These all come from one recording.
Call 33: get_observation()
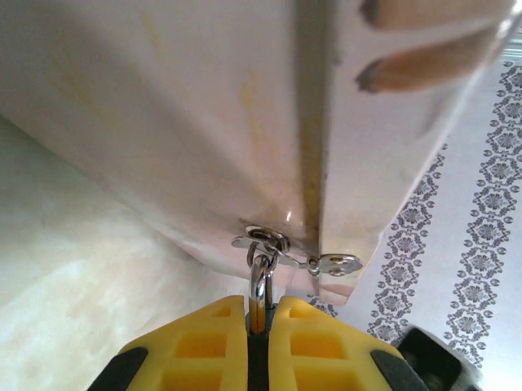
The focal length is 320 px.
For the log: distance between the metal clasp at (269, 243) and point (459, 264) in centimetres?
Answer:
Approx. 65.6 cm.
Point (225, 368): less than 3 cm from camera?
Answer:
No.
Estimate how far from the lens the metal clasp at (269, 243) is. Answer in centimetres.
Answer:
Approx. 8.9 cm.
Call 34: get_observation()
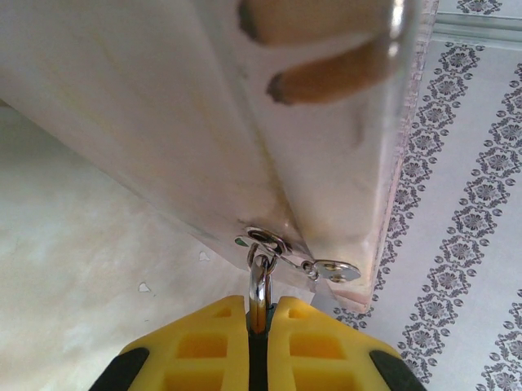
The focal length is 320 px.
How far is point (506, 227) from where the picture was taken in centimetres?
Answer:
Approx. 56.8 cm.
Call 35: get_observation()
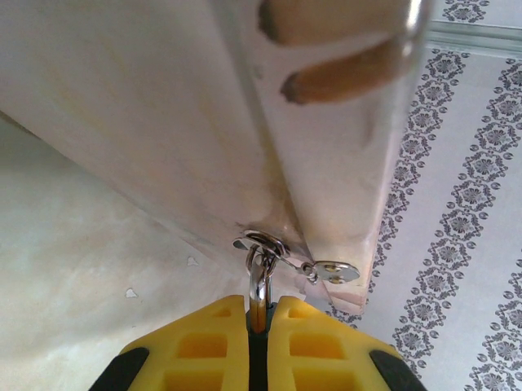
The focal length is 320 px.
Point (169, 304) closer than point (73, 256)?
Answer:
No.
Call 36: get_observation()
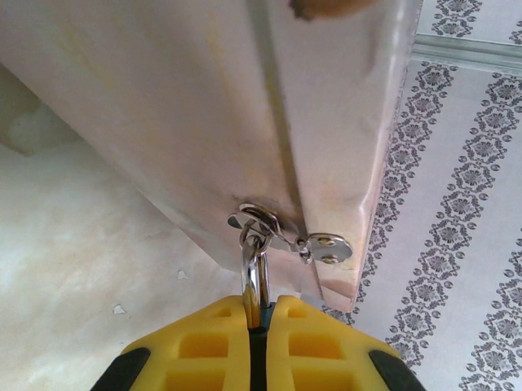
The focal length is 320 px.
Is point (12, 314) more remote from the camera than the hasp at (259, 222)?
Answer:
Yes.
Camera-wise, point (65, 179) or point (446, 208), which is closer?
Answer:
Point (65, 179).
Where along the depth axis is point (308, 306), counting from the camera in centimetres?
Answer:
Approx. 8.3 cm.
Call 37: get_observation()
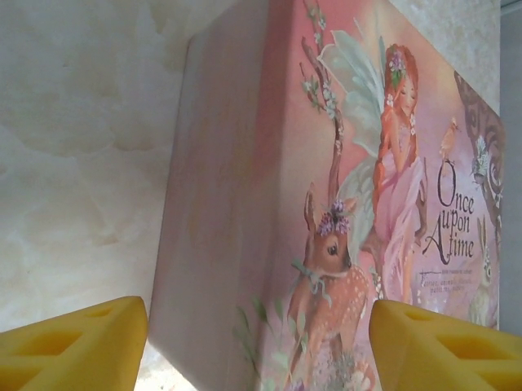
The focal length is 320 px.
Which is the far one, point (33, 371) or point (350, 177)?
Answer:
Point (350, 177).
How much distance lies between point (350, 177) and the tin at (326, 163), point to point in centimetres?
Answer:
Approx. 1.5 cm.
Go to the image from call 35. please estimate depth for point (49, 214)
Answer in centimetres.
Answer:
Approx. 12.7 cm.
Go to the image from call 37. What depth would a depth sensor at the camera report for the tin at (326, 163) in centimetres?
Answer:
Approx. 11.4 cm.
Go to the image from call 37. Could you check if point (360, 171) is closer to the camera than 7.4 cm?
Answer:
No.
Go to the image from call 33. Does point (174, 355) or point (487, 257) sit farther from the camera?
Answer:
Point (487, 257).
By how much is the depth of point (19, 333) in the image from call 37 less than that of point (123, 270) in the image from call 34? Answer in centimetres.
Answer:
9.9 cm.
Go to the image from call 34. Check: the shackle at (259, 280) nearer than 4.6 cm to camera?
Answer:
No.
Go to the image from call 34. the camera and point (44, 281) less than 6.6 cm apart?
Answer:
No.
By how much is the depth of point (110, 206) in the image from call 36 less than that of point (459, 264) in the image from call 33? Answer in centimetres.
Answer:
45.7 cm.
